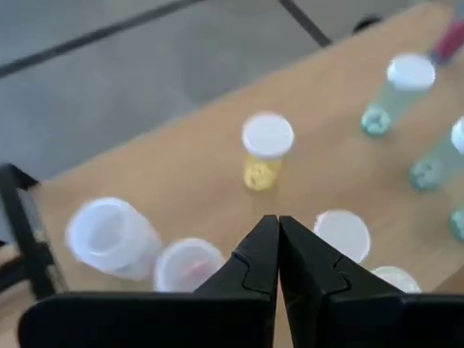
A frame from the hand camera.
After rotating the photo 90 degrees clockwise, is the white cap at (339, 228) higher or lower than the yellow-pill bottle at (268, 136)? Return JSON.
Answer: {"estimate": "lower"}
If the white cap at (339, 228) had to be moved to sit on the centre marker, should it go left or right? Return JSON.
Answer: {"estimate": "left"}
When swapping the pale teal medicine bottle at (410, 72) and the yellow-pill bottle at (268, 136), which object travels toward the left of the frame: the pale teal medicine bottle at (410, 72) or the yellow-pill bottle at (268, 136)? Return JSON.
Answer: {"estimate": "the pale teal medicine bottle"}
